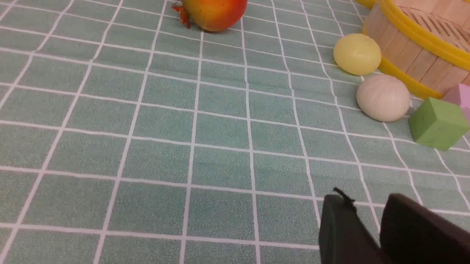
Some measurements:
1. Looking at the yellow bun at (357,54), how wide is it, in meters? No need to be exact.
0.05
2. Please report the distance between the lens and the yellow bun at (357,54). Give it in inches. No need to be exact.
14
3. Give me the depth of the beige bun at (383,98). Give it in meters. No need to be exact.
0.32
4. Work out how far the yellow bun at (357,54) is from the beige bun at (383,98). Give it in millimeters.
71
